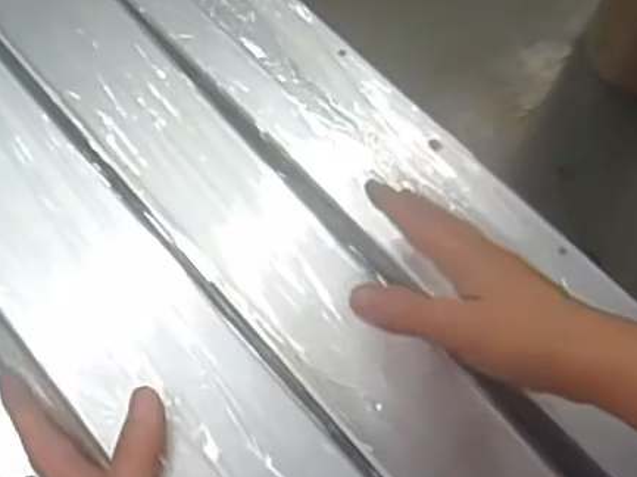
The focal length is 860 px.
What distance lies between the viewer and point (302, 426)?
358 mm

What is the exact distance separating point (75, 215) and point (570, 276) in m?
0.28

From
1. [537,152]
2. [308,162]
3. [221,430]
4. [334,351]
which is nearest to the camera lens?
[221,430]

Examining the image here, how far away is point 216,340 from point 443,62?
0.38 meters

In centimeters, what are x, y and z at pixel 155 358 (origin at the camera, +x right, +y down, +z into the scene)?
(-7.0, 5.0, 36.7)

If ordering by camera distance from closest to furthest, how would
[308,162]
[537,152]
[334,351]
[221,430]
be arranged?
[221,430]
[334,351]
[308,162]
[537,152]

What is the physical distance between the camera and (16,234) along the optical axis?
1.257 ft

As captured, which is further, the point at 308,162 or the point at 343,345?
the point at 308,162

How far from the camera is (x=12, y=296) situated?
1.222ft

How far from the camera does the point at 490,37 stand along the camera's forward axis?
2.254ft

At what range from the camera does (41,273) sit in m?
0.38

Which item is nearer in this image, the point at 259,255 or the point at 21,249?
the point at 21,249

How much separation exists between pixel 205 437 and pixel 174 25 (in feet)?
0.97

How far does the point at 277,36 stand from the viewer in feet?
1.82

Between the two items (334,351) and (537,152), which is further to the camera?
(537,152)

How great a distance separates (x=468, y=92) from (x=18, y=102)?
0.37m

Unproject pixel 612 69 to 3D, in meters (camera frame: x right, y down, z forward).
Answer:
(0.217, -0.125, 0.640)

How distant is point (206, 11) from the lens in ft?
1.83

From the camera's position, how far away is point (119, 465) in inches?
13.27

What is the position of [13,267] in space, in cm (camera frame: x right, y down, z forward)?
(-13.5, 1.2, 37.6)

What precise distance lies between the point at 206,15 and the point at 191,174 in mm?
119

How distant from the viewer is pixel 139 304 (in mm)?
374

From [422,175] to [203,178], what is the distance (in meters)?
0.13
